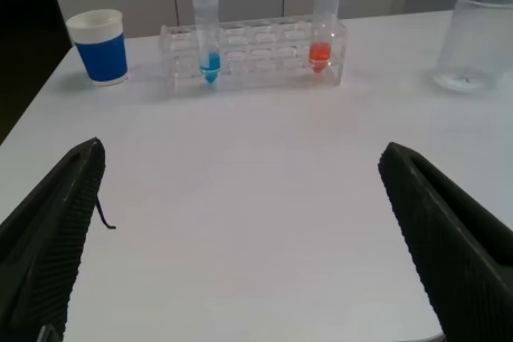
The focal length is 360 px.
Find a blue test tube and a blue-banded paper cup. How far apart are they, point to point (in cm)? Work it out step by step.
Blue test tube: pixel (206, 0), depth: about 43.8 cm
Blue-banded paper cup: pixel (94, 26), depth: about 47.8 cm
Gap across the image: about 15.0 cm
Depth gap = 47.8 - 43.8 = 4.0 cm
Distance = sqrt(gap across the image^2 + depth gap^2) = sqrt(15.0^2 + 4.0^2) = 15.5 cm
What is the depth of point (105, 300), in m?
0.28
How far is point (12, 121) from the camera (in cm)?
205.4
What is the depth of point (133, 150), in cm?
41.4
